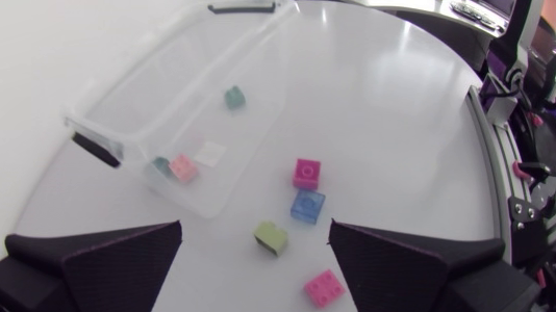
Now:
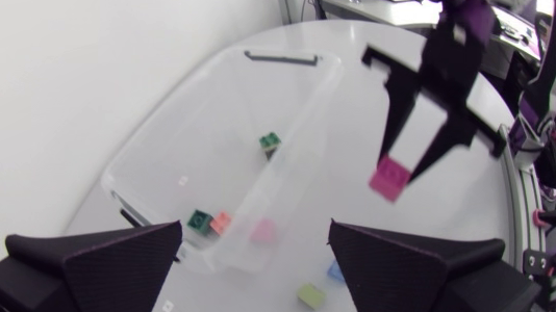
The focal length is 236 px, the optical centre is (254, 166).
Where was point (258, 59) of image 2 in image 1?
[221, 12]
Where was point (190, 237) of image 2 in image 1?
[147, 184]
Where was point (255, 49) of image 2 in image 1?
[218, 2]
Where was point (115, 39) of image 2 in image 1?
[92, 8]
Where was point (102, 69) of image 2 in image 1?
[77, 35]
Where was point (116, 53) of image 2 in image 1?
[91, 21]
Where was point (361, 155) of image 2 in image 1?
[323, 104]
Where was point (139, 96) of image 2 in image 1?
[110, 63]
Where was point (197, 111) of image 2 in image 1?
[160, 56]
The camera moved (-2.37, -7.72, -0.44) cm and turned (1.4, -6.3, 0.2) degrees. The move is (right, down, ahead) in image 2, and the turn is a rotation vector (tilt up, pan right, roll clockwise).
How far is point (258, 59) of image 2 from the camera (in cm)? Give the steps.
In image 1: (221, 12)
Lens distortion: too large to triangulate
Depth by eye ≈ 33.6 cm
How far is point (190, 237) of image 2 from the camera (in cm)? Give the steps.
In image 1: (147, 184)
Lens distortion: too large to triangulate
Depth by eye ≈ 35.8 cm
